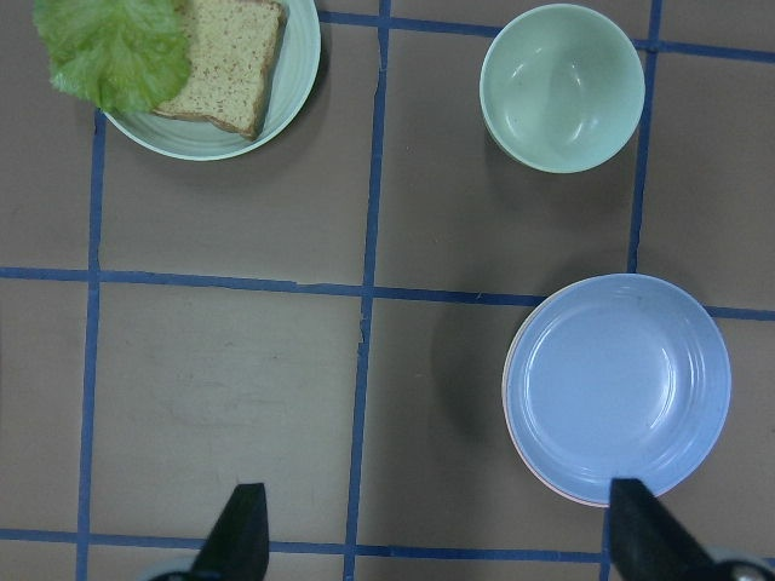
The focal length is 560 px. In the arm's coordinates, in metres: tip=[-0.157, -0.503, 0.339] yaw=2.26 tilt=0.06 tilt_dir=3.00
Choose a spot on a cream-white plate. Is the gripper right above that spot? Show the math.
Cream-white plate: at (184, 139)
Where the gripper would land: (389, 329)
Offset right in the image ~ -0.172 m
Offset up in the image ~ 0.170 m
Image right, in the arm's axes = (cos(yaw), sin(yaw)) = (cos(2.26), sin(2.26)) = (-0.636, 0.772)
Image up, in the arm's axes = (-sin(yaw), cos(yaw)) = (-0.772, -0.636)
Move = offset right * image right + offset up * image up = -0.172 * (-0.636, 0.772) + 0.170 * (-0.772, -0.636) = (-0.022, -0.241) m
New position = tip + move = (-0.157, -0.503) + (-0.022, -0.241) = (-0.179, -0.744) m
Distance to move = sqrt((-0.022)**2 + (-0.241)**2) = 0.242 m
Lined up (within 0.02 m)? 0.242 >= 0.02, so no
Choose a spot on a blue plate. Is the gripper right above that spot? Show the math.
Blue plate: at (618, 375)
Where the gripper would land: (389, 329)
Offset right in the image ~ 0.208 m
Offset up in the image ~ -0.048 m
Image right, in the arm's axes = (cos(yaw), sin(yaw)) = (cos(2.26), sin(2.26)) = (-0.636, 0.772)
Image up, in the arm's axes = (-sin(yaw), cos(yaw)) = (-0.772, -0.636)
Move = offset right * image right + offset up * image up = 0.208 * (-0.636, 0.772) + (-0.048) * (-0.772, -0.636) = (-0.095, 0.191) m
New position = tip + move = (-0.157, -0.503) + (-0.095, 0.191) = (-0.252, -0.312) m
Distance to move = sqrt((-0.095)**2 + 0.191**2) = 0.213 m
Lined up (within 0.02 m)? 0.213 >= 0.02, so no
